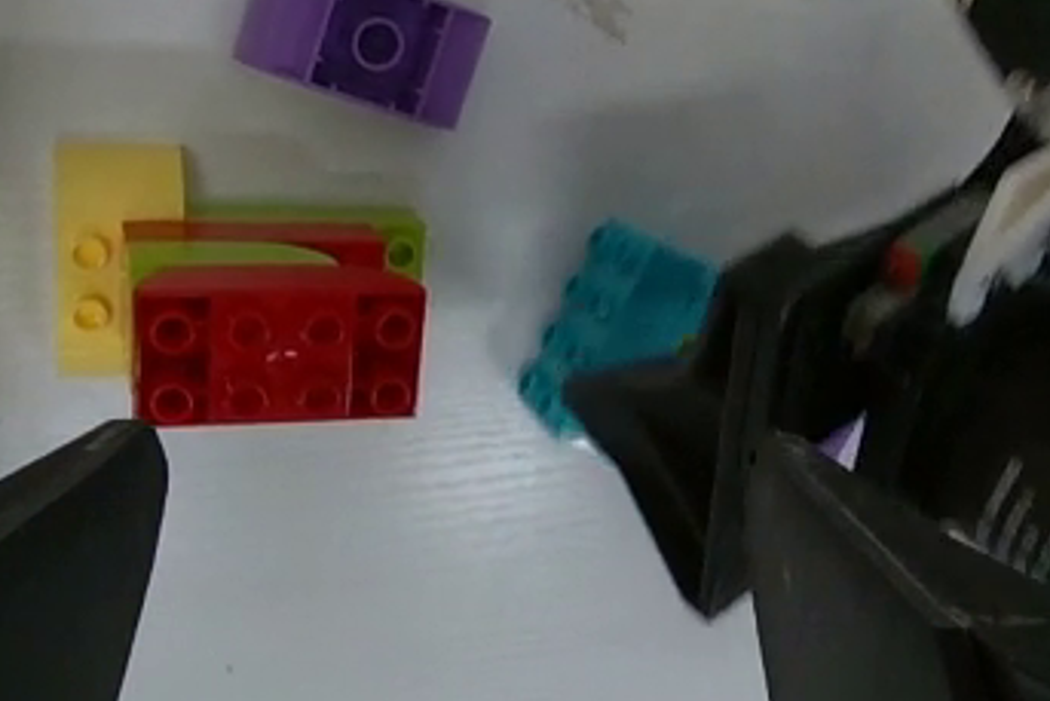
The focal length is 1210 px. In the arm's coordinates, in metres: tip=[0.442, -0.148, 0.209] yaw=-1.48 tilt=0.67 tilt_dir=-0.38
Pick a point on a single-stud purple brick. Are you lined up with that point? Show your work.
Single-stud purple brick: at (326, 26)
Spot straight below the gripper: (224, 183)
Offset right in the image ≈ 0.024 m
Offset up in the image ≈ 0.043 m
Image right, in the arm's axes = (cos(yaw), sin(yaw)) = (cos(-1.48), sin(-1.48)) = (0.091, -0.996)
Image up, in the arm's axes = (-sin(yaw), cos(yaw)) = (0.996, 0.091)
Move = offset right * image right + offset up * image up = 0.024 * (0.091, -0.996) + 0.043 * (0.996, 0.091) = (0.045, -0.020) m
Goal = tip + move = (0.442, -0.148) + (0.045, -0.020) = (0.487, -0.168) m
Length of the move = sqrt(0.045^2 + (-0.020)^2) = 0.049 m
Lined up (within 0.02 m)? 0.049 >= 0.02, so no
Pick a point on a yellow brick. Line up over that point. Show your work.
Yellow brick: at (114, 185)
Spot straight below the gripper: (224, 183)
Offset right in the image ≈ -0.029 m
Offset up in the image ≈ 0.004 m
Image right, in the arm's axes = (cos(yaw), sin(yaw)) = (cos(-1.48), sin(-1.48)) = (0.091, -0.996)
Image up, in the arm's axes = (-sin(yaw), cos(yaw)) = (0.996, 0.091)
Move = offset right * image right + offset up * image up = -0.029 * (0.091, -0.996) + 0.004 * (0.996, 0.091) = (0.001, 0.029) m
Goal = tip + move = (0.442, -0.148) + (0.001, 0.029) = (0.443, -0.119) m
Length of the move = sqrt(0.001^2 + 0.029^2) = 0.029 m
Lined up to begin with (within 0.02 m)? 0.029 >= 0.02, so no
